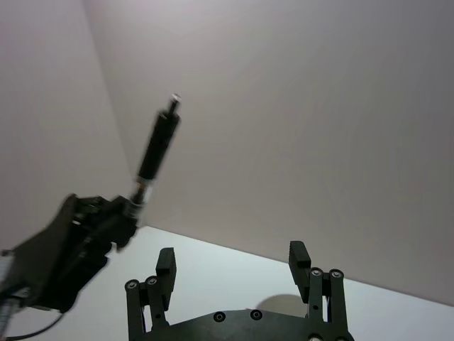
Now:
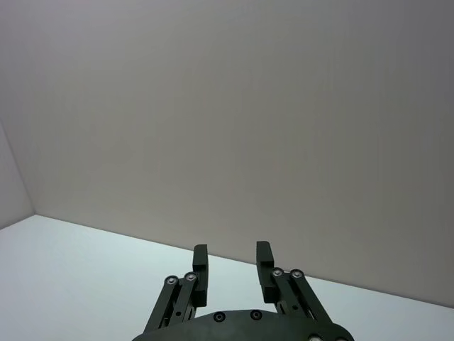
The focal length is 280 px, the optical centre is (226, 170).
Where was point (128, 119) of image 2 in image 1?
[184, 130]
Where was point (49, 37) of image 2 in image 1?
[122, 69]
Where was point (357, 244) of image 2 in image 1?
[368, 225]
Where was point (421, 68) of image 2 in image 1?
[409, 89]
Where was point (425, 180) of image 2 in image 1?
[418, 175]
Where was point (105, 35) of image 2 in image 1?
[164, 67]
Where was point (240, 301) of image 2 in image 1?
[276, 270]
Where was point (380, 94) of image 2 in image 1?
[379, 108]
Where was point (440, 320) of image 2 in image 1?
[436, 284]
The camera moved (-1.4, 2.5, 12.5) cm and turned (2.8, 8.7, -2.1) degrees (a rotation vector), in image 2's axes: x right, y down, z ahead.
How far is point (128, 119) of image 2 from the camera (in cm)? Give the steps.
Same point in image 1: (184, 130)
Lens distortion: small
Without the rotation = (184, 130) rotated by (-2.8, -8.7, 2.1) degrees = (141, 140)
Disparity in y = 140 - 119 = 21 px
Pixels from centre = 140 - 170 = -30 px
Depth = (focal length · move down - pixels from centre · move ahead) / disparity = (280 · 2.5 - (-30) · 12.5) / 21 = (700 - (-375)) / 21 = 1075 / 21 = 51.2 cm
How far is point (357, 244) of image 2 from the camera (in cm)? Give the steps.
Same point in image 1: (368, 225)
Lens distortion: small
Without the rotation = (368, 225) rotated by (-2.8, -8.7, 2.1) degrees = (317, 240)
Disparity in x = 317 - 357 = -40 px
Pixels from centre = 317 - 226 = 91 px
Depth = (focal length · move right - pixels from centre · move ahead) / disparity = (280 · (-1.4) - 91 · 12.5) / (-40) = (-392 - 1137.5) / (-40) = -1529.5 / (-40) = 38.2 cm
